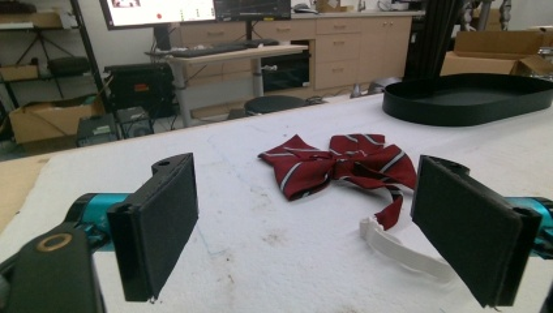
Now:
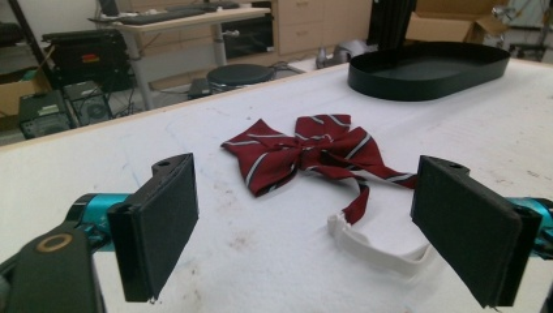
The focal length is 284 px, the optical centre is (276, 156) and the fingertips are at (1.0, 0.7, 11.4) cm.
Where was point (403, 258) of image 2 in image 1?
[437, 260]
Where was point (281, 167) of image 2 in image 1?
[315, 176]
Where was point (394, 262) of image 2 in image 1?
[427, 263]
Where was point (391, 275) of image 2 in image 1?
[426, 279]
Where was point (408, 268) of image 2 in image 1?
[443, 271]
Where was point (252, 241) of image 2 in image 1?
[284, 238]
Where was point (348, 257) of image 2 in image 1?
[380, 259]
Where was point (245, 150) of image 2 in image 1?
[281, 160]
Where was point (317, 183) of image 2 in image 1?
[351, 193]
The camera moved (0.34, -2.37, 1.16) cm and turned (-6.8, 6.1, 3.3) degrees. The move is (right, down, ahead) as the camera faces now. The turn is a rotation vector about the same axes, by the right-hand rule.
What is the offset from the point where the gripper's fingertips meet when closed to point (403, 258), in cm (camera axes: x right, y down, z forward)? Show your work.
In image 1: (437, 260)
Lens distortion: small
Without the rotation = (437, 260) rotated by (6.8, -6.1, -3.3) degrees = (399, 211)
Parallax in y = 211 - 258 = -47 px
Pixels from centre = 211 - 156 = 55 px
Depth = (focal length × move down - pixels from centre × move ahead) / parallax = (284 × (-2.37) - 55 × 1.16) / (-47) = (-673.08 - 63.8) / (-47) = -736.88 / (-47) = 15.7 cm
Right of the camera = (x - centre x) × depth / focal length = (403 - 276) × 15.7 / 284 = 7.0 cm
Down from the camera = (y - centre y) × depth / focal length = (258 - 156) × 15.7 / 284 = 5.6 cm
Offset = (right, down, depth) - fingertips = (7.0, 5.6, 15.7) - (1.0, 0.7, 11.4) = (6.0, 4.9, 4.3) cm
Between the fingers? no
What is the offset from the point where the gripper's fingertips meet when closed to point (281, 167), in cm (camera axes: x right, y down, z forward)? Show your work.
In image 1: (315, 176)
Lens distortion: small
Without the rotation = (315, 176) rotated by (6.8, -6.1, -3.3) degrees = (285, 141)
Parallax in y = 141 - 167 = -26 px
Pixels from centre = 141 - 156 = -15 px
Depth = (focal length × move down - pixels from centre × move ahead) / parallax = (284 × (-2.37) - (-15) × 1.16) / (-26) = (-673.08 - (-17.4)) / (-26) = -655.68 / (-26) = 25.2 cm
Right of the camera = (x - centre x) × depth / focal length = (281 - 276) × 25.2 / 284 = 0.4 cm
Down from the camera = (y - centre y) × depth / focal length = (167 - 156) × 25.2 / 284 = 1.0 cm
Offset = (right, down, depth) - fingertips = (0.4, 1.0, 25.2) - (1.0, 0.7, 11.4) = (-0.6, 0.3, 13.8) cm
Between the fingers? no
